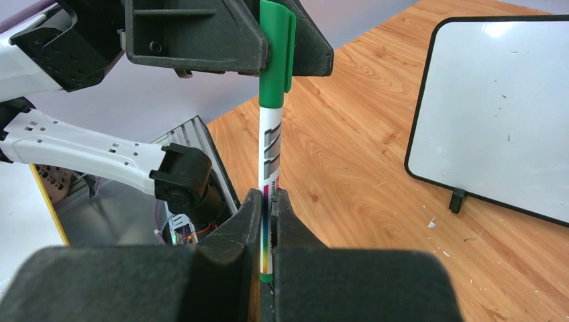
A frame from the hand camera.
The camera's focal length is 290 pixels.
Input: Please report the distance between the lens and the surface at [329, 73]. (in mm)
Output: 141 millimeters
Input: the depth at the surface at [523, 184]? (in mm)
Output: 331 millimeters
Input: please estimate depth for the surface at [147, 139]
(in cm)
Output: 71.9 centimeters
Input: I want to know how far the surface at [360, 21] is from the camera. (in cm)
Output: 75.8 centimeters
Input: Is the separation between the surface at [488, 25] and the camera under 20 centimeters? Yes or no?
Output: no
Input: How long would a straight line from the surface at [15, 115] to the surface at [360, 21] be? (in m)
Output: 0.743 meters
